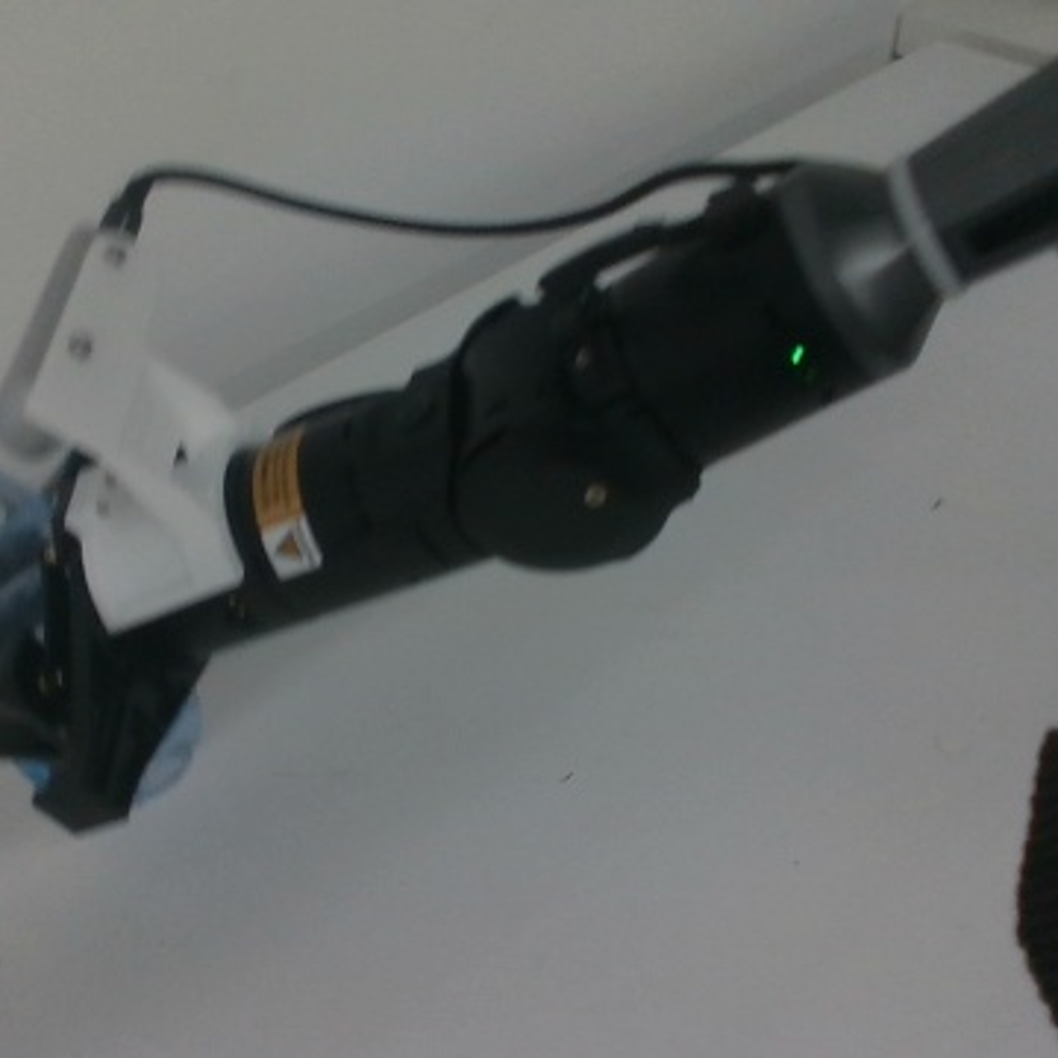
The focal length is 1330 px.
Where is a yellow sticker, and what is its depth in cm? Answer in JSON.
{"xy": [277, 504], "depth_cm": 37.9}
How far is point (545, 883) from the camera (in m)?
0.48
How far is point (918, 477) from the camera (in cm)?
61.5
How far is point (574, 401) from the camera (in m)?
0.33
